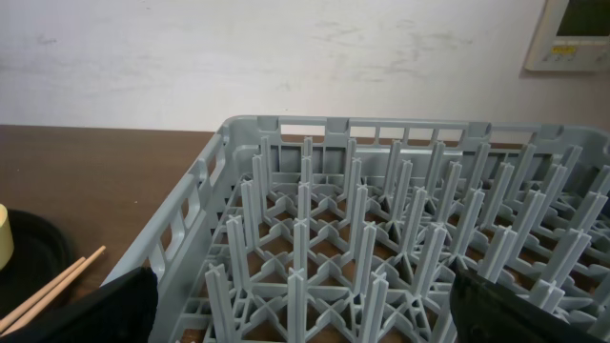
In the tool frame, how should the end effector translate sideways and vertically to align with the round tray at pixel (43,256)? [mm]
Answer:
left: 273, then down: 145
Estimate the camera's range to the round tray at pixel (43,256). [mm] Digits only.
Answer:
321
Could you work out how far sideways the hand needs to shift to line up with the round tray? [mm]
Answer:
left: 273
